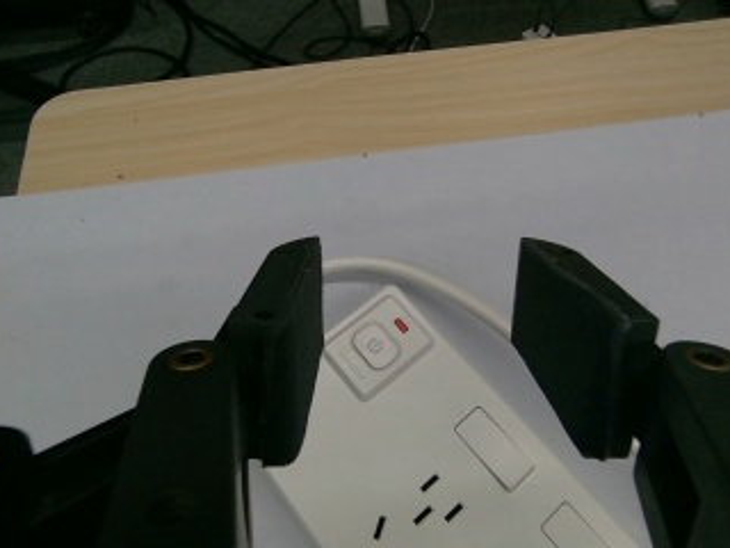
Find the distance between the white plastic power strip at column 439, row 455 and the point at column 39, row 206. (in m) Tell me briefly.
Looks like 0.238 m.

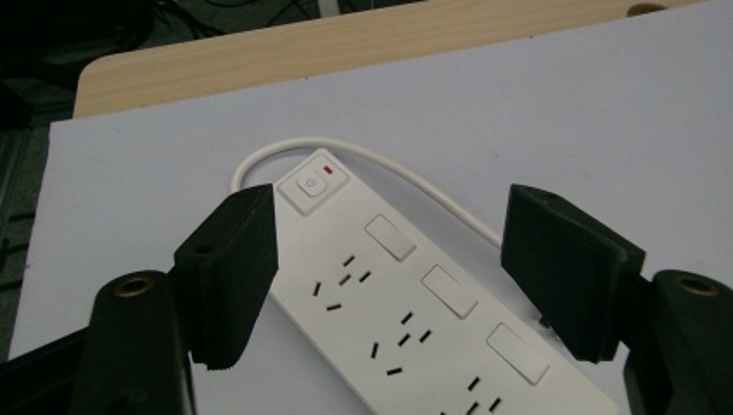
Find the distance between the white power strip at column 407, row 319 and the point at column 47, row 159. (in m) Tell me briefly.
Looks like 0.283 m.

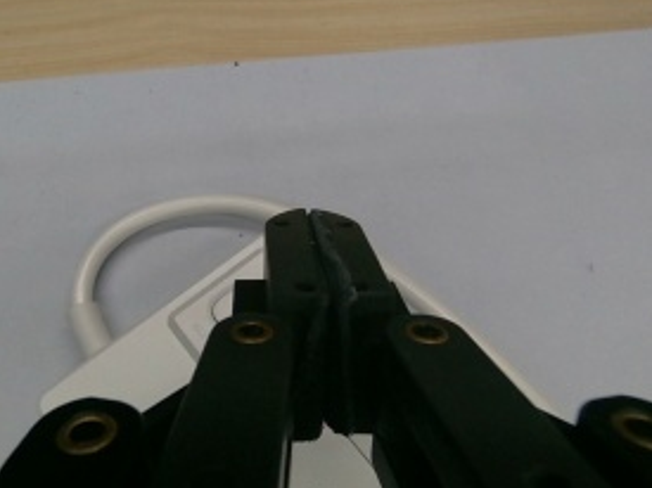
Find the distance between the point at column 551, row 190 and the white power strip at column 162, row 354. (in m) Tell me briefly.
Looks like 0.162 m.

